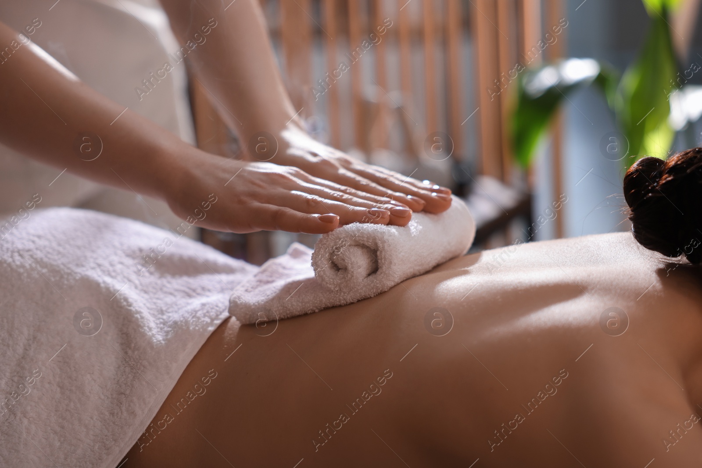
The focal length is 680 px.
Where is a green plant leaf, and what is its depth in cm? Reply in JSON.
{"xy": [648, 94], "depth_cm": 98.4}
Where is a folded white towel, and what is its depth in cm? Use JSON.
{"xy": [352, 266], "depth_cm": 40.6}
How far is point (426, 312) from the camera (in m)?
0.392
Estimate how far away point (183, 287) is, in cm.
48.3
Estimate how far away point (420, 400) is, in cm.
37.0
